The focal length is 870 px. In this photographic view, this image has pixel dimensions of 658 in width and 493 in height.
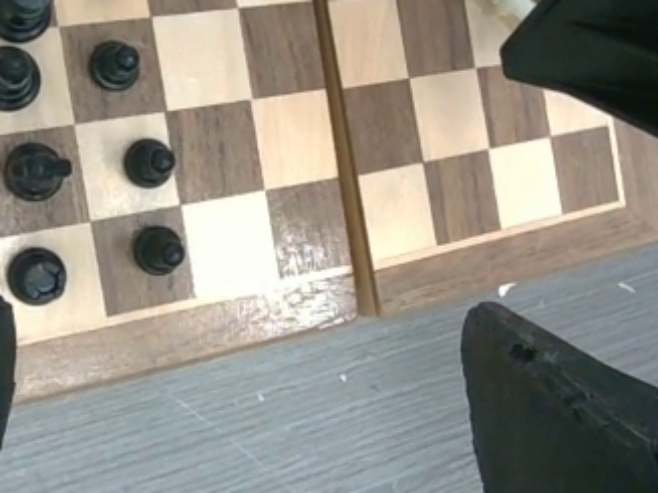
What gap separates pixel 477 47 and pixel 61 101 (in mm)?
156

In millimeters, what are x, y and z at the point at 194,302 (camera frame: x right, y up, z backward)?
(-45, -18, -283)

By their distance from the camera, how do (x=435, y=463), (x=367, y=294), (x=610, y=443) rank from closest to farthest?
(x=610, y=443) → (x=367, y=294) → (x=435, y=463)

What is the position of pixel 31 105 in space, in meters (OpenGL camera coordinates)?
(-0.091, 0.043, -0.257)

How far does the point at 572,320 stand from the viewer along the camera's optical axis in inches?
15.26

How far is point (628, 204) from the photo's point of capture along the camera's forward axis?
14.34 inches

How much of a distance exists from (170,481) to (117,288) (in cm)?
8.0

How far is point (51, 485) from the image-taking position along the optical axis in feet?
0.950

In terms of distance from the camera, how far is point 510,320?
0.130 meters

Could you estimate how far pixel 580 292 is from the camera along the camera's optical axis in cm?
38.9

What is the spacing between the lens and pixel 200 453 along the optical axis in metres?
0.314

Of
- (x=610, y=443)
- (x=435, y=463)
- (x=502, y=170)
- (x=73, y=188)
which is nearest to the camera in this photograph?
(x=610, y=443)

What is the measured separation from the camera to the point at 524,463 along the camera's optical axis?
0.390 ft

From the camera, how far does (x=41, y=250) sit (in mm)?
257

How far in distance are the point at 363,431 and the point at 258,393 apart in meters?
0.048

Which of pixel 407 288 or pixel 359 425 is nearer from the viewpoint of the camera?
pixel 407 288

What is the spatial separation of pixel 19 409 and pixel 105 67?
11.7cm

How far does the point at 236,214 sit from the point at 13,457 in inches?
4.34

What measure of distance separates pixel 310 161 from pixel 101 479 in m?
0.132

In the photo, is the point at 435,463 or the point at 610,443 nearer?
the point at 610,443

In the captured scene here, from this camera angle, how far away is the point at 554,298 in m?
0.383

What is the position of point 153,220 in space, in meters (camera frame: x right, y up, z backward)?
(-0.057, 0.008, -0.276)

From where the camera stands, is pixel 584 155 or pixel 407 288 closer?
pixel 407 288
